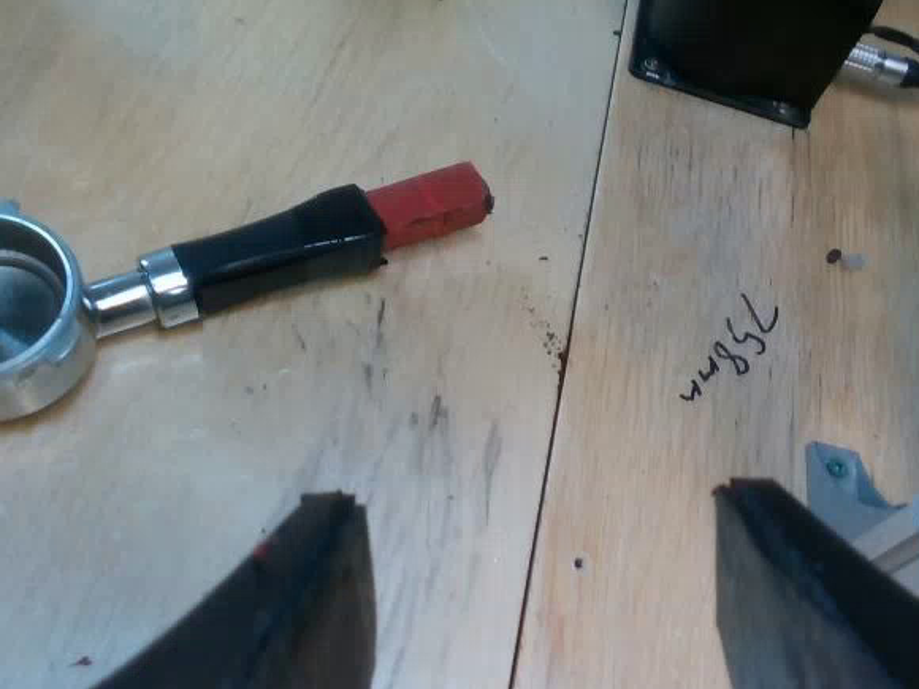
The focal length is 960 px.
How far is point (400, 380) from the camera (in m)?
0.350
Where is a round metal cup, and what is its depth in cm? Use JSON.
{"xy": [35, 331], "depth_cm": 30.6}
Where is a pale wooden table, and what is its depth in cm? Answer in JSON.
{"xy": [317, 86], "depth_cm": 41.7}
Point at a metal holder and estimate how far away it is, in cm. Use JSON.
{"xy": [238, 257], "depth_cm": 33.1}
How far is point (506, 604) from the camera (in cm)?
31.6
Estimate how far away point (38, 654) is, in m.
0.274
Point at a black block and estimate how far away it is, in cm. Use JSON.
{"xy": [761, 22], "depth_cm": 44.2}
